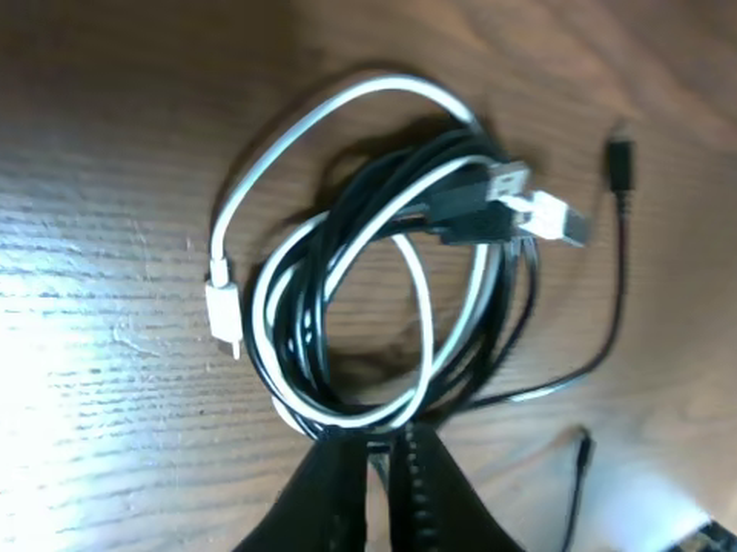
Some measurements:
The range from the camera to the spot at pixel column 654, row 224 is 268 mm.
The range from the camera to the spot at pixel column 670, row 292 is 315 mm.
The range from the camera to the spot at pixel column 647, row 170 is 242 mm.
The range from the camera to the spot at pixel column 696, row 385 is 425 mm.
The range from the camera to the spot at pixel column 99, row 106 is 111 mm.
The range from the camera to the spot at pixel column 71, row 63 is 105 mm.
